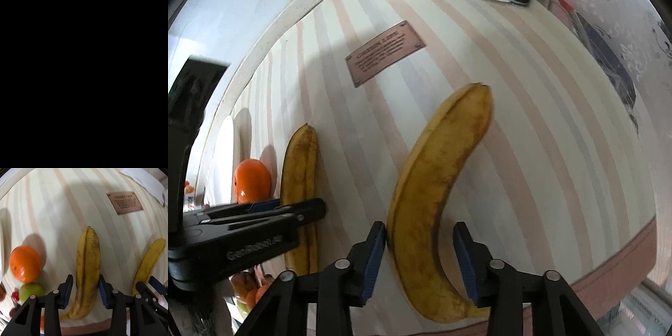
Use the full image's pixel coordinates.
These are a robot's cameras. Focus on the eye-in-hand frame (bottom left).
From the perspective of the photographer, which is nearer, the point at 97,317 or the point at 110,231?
the point at 110,231

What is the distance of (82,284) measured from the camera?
0.298ft

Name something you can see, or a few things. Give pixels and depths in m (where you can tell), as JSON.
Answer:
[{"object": "green apple", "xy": [31, 291]}, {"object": "copper plaque", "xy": [124, 202], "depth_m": 0.096}, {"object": "small red fruit", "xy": [15, 295]}]

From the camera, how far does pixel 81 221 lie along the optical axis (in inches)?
3.93

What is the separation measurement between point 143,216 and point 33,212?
18.6 centimetres

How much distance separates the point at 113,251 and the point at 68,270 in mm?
69

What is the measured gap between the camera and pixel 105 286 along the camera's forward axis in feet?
0.271

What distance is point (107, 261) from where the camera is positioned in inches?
4.25

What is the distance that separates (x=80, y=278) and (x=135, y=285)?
9.3 centimetres

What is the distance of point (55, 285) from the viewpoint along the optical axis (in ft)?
0.373

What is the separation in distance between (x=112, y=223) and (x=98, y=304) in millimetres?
137

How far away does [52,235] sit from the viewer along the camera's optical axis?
0.334 feet

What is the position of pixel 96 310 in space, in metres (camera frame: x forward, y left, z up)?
(0.121, -0.024, -0.111)

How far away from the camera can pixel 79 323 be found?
0.126 metres

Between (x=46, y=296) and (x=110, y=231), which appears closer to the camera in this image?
(x=46, y=296)

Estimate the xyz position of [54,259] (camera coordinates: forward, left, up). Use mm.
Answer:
(107, 42, -11)

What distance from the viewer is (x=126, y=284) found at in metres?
0.114

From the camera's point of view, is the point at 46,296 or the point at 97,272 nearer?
the point at 46,296
